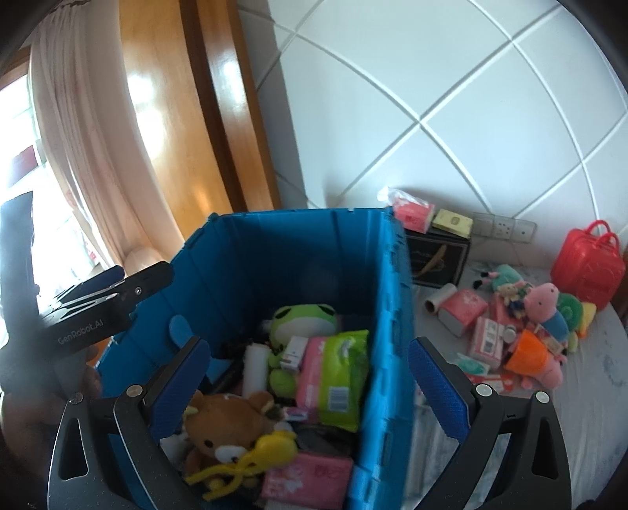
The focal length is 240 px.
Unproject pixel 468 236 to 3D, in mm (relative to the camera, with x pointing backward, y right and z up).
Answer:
(-517, 406, 82)

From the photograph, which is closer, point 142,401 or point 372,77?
point 142,401

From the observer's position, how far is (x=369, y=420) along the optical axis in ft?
0.805

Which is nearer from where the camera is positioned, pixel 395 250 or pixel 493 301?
pixel 395 250

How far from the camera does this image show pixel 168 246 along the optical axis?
48.80 inches

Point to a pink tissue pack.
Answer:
[310,481]

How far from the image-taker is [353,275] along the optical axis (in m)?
0.551

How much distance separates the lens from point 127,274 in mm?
1008

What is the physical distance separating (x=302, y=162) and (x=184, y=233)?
1.749ft

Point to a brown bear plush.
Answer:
(232, 426)

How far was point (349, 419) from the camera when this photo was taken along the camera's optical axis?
0.306 meters

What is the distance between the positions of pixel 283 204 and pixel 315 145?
24.9 centimetres

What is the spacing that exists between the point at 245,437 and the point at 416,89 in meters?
0.812

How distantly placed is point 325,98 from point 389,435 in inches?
28.39

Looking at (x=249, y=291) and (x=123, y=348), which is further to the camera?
(x=249, y=291)

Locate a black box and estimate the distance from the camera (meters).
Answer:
[440, 259], 0.577 meters

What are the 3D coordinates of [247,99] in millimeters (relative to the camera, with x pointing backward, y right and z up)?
(-506, -162, 441)

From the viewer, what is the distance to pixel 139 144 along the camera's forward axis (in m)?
0.828

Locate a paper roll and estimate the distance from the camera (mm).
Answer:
(440, 298), 567 mm

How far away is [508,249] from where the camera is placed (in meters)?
0.623

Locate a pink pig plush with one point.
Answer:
[548, 306]

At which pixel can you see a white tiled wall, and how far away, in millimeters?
(451, 98), 429 millimeters

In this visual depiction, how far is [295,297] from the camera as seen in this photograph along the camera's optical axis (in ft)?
2.089
